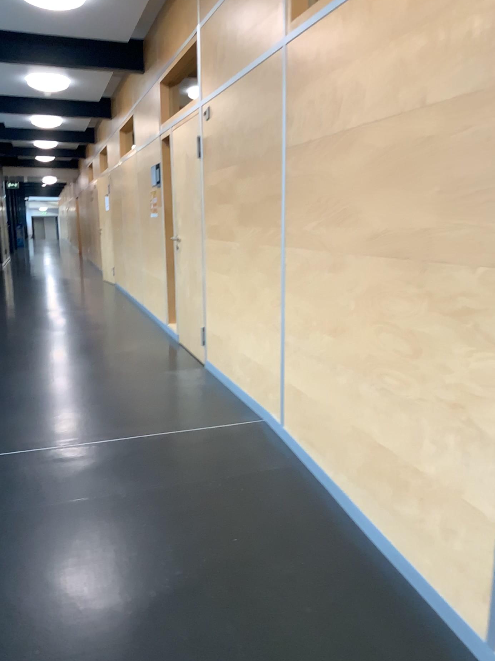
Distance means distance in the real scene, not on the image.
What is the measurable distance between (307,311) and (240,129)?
1393mm

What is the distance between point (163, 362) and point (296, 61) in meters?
2.77

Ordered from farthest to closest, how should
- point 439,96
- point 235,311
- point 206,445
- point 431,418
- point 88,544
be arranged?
point 235,311, point 206,445, point 88,544, point 431,418, point 439,96

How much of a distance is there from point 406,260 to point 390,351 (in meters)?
0.35

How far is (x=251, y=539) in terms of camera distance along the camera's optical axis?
2.34 m

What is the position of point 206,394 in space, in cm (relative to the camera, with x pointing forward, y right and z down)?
(401, -29, 45)

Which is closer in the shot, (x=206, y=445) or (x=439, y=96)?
(x=439, y=96)

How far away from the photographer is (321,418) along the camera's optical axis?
2744mm

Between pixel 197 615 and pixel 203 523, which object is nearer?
pixel 197 615

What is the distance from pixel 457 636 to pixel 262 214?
7.35 feet

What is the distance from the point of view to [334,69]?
238 centimetres

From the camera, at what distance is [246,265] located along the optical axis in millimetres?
3596

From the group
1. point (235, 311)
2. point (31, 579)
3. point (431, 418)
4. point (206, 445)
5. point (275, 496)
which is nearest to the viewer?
point (431, 418)

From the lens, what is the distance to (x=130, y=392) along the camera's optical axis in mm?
4004

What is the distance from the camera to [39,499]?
2.55 m

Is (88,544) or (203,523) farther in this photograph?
(203,523)

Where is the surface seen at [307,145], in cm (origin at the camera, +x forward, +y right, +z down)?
(266, 28, -87)

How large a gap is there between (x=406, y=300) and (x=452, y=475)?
23.7 inches

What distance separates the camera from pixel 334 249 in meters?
2.49

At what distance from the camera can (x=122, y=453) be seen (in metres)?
3.02

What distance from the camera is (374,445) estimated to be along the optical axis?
2283 millimetres

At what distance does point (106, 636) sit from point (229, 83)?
3035 millimetres

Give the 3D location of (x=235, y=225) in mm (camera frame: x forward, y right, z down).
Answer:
(3740, -80, -690)
